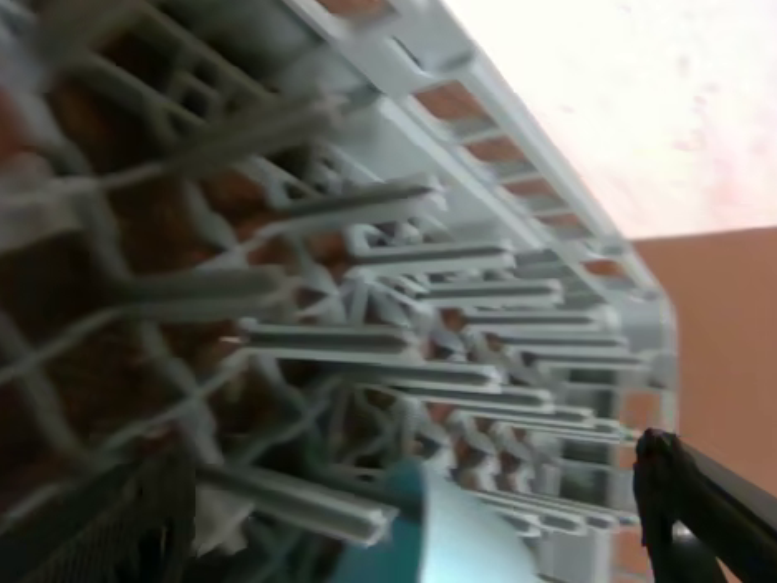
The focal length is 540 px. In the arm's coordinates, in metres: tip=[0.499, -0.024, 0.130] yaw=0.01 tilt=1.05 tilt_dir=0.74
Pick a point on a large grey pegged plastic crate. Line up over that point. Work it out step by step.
Large grey pegged plastic crate: at (479, 332)
Spot straight below the gripper: (401, 479)
Offset right in the picture ~ 0.228 m
Offset up in the picture ~ 0.051 m
Picture right, in the arm's axes = (cos(yaw), sin(yaw)) = (cos(0.01), sin(0.01)) = (1.000, 0.010)
Picture up, in the arm's axes = (-sin(yaw), cos(yaw)) = (-0.010, 1.000)
Move = offset right * picture right + offset up * picture up = 0.228 * (1.000, 0.010) + 0.051 * (-0.010, 1.000) = (0.227, 0.053) m
Goal = tip + move = (0.499, -0.024) + (0.227, 0.053) = (0.726, 0.029) m
Length of the move = sqrt(0.227**2 + 0.053**2) = 0.233 m
Lined up before the move (within 0.02 m)? 0.233 >= 0.02, so no
